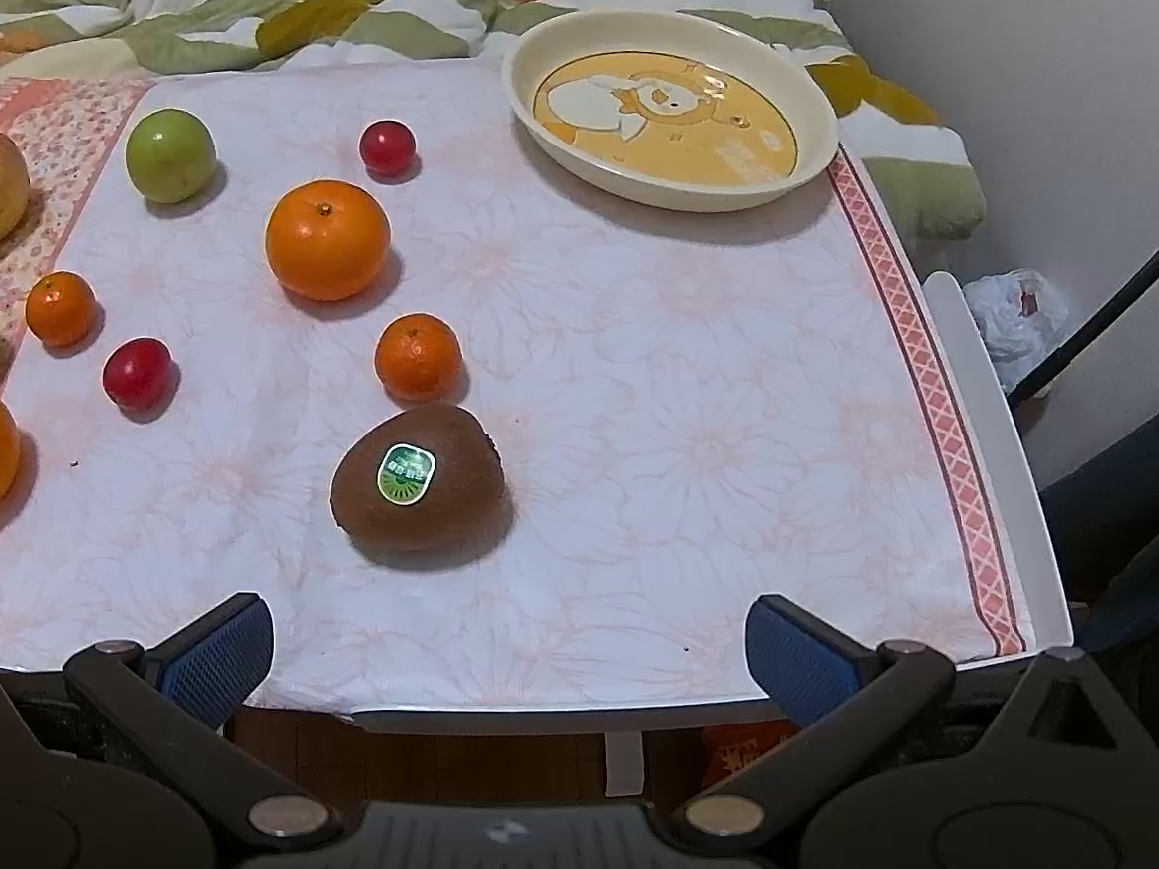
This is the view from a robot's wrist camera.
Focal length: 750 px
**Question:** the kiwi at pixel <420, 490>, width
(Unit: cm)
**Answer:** ~6.3 cm.

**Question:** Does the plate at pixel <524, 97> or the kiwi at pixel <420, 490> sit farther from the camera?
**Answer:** The plate.

